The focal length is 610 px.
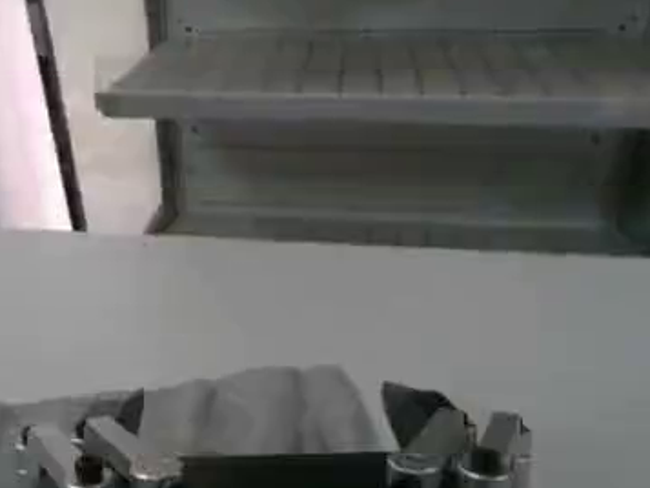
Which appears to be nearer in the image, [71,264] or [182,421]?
[182,421]

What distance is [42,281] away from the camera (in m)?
0.322

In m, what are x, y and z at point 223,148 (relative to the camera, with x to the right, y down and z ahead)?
(-0.218, -0.201, 1.270)

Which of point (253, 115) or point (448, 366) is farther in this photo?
point (253, 115)

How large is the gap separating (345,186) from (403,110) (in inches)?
17.79

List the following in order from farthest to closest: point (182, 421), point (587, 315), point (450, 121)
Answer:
point (450, 121) > point (587, 315) > point (182, 421)

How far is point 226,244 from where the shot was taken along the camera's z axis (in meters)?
0.364

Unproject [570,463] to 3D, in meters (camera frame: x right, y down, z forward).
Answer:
(0.090, 0.081, 0.231)

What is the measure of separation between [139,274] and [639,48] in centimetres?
103.8

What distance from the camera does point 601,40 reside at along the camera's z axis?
111.6 centimetres

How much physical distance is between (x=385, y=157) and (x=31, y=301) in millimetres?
1022

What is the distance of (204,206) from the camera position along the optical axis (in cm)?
130.9

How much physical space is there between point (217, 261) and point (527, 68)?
77.7cm

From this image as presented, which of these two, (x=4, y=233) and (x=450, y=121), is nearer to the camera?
(x=4, y=233)

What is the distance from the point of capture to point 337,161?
127.8 cm

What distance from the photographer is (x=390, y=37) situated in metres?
1.138

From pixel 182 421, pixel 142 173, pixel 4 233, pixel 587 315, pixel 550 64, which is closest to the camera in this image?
pixel 182 421

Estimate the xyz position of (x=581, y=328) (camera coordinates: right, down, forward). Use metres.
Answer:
(0.122, 0.041, 0.304)

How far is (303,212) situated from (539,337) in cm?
104.0

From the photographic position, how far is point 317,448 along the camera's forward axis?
0.750 ft

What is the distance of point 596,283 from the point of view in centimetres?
34.1

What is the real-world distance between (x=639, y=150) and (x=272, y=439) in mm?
1156

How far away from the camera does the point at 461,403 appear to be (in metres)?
0.255
